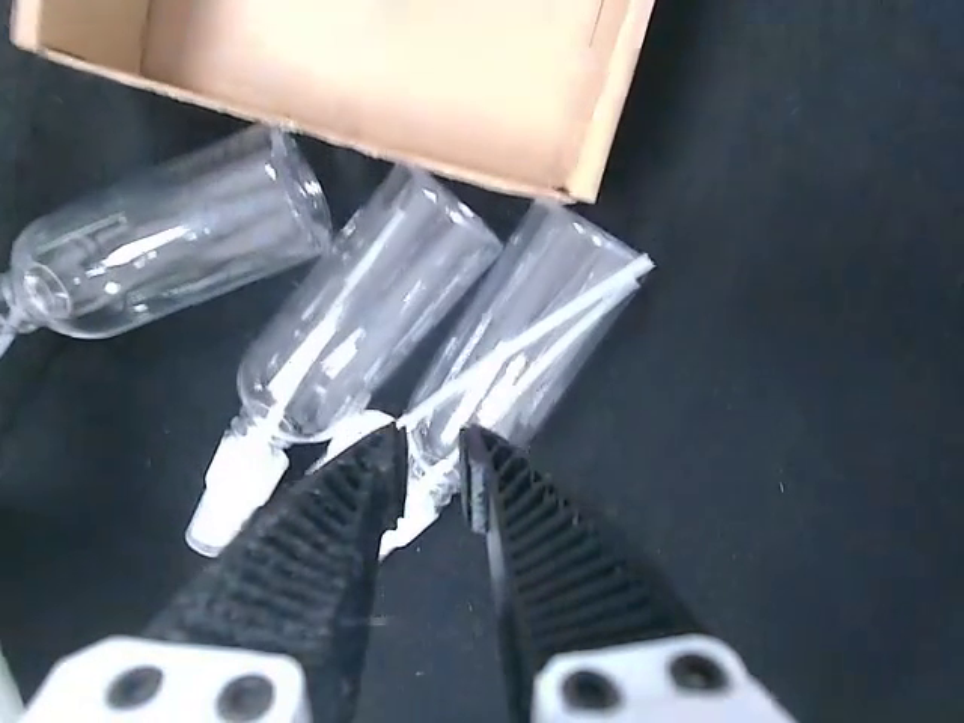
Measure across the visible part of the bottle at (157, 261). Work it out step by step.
Real size ~ 4.2 cm
Edges: (124, 183), (177, 309)
Apparent size = sqrt((177 - 124)**2 + (309 - 183)**2) = 137 px
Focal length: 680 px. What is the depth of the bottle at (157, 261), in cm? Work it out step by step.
Depth = focal length * real size / apparent size = 680 * 4.2 / 137 = 20.8 cm
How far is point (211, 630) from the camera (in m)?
0.080
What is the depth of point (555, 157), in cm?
22.6
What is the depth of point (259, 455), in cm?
23.8
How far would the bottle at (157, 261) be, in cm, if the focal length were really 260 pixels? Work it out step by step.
Depth = focal length * real size / apparent size = 260 * 4.2 / 137 = 8.0 cm
